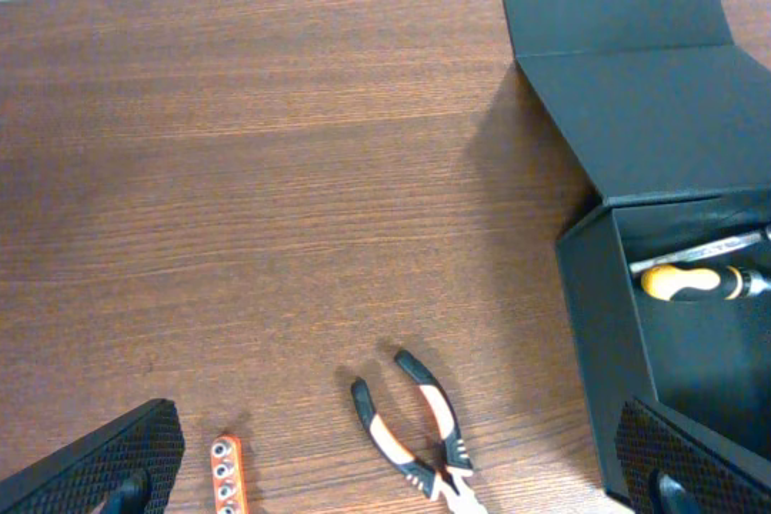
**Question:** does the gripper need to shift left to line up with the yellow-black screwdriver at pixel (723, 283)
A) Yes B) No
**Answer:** B)

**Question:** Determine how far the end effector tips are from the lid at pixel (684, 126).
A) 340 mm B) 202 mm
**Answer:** A)

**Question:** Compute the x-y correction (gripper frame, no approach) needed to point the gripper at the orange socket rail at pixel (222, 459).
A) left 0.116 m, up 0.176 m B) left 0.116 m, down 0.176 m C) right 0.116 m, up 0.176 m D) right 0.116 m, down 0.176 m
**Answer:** B)

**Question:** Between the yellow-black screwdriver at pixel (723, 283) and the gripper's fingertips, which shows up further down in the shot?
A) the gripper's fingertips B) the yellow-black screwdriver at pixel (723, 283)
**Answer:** A)

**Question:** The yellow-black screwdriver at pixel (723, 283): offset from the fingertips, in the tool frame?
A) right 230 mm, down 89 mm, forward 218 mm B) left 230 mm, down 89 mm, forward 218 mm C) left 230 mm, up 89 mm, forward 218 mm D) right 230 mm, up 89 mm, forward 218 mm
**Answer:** A)

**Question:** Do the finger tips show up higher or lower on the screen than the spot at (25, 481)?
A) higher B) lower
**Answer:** A)

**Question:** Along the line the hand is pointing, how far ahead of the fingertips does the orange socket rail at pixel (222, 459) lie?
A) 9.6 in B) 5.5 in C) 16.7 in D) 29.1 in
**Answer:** B)

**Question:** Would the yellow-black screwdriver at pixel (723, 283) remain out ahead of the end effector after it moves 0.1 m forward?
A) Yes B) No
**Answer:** A)

